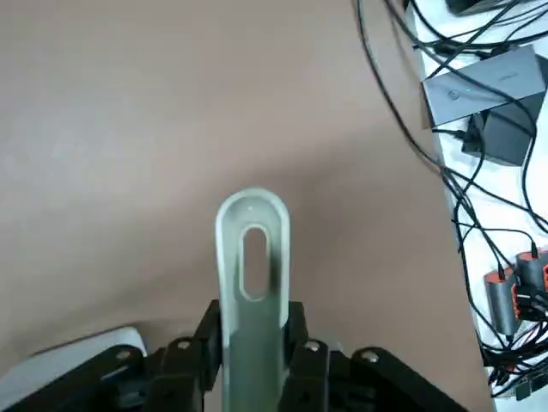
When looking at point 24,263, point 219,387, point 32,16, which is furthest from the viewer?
point 219,387

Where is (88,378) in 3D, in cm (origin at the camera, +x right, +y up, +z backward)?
(-5.1, -4.8, -9.0)

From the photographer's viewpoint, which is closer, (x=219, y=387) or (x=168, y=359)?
(x=168, y=359)

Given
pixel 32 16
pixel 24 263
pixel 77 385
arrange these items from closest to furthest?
pixel 77 385, pixel 32 16, pixel 24 263

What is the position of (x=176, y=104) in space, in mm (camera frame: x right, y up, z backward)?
(-113, 117, -386)

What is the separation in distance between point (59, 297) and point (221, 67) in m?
0.33

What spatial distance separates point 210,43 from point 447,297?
19.22 inches

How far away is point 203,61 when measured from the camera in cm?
38.7

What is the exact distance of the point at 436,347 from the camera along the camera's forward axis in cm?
51.7

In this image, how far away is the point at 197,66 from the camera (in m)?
0.39

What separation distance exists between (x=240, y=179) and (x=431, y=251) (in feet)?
0.99

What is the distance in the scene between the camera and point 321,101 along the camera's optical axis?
424 millimetres

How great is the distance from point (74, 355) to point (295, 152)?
342 mm

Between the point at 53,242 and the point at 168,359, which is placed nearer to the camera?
the point at 168,359

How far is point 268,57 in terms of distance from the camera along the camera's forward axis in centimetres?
40.3

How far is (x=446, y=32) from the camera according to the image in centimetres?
45.6

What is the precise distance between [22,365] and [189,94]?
0.35 m

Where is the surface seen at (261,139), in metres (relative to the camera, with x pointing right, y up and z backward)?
(-0.015, 0.082, -0.414)

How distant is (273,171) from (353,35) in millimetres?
200

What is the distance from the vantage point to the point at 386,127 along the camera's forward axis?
449 mm

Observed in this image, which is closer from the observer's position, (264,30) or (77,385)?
(77,385)

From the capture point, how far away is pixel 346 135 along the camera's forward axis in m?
0.44

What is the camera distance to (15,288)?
14.62 inches
